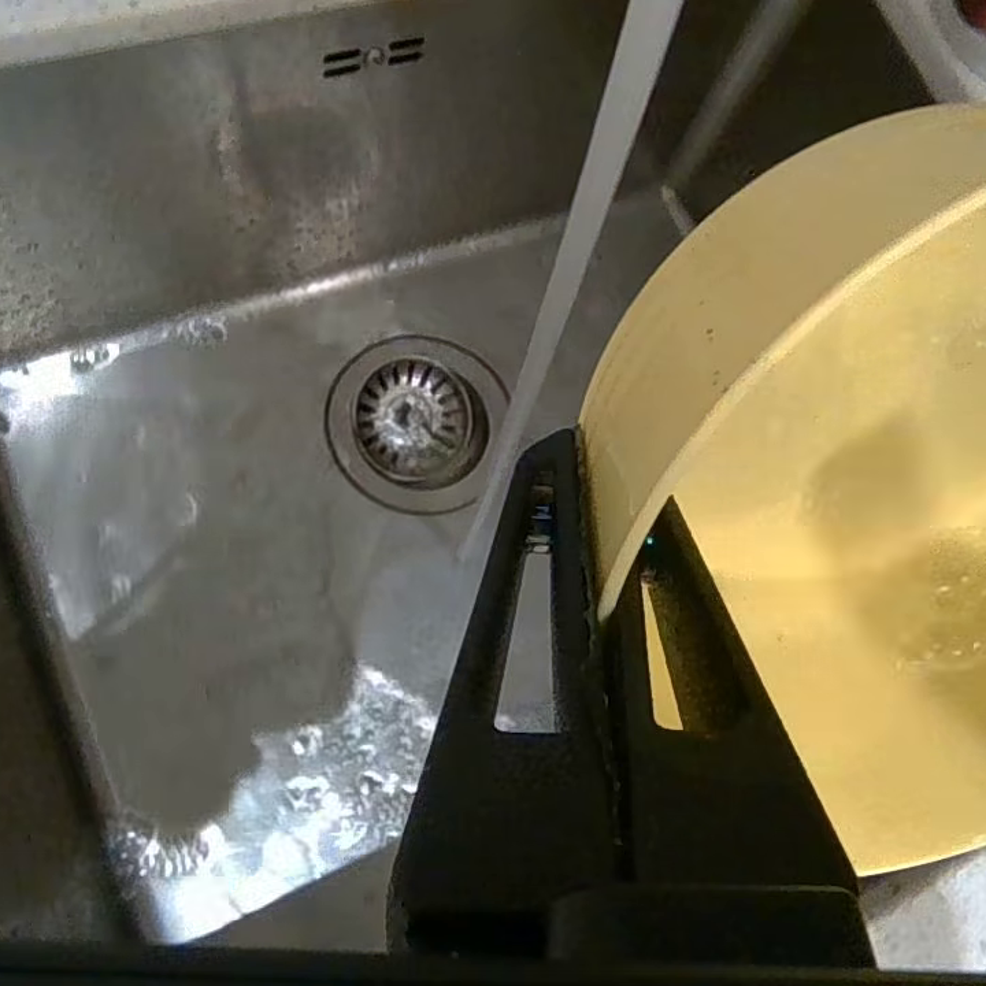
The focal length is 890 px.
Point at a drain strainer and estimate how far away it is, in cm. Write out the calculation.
Position in the image: (415, 399)
Edges: (387, 505), (435, 338)
Size in the image = sqrt((435 - 387)^2 + (505 - 338)^2) = 174 px
Actual size ≈ 11.3 cm
Distance from the camera = focal length * actual size / size in the image = 890 * 11.3 / 174 = 57.8 cm
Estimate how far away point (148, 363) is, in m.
0.529
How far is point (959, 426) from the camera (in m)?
0.170
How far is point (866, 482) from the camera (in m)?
0.178
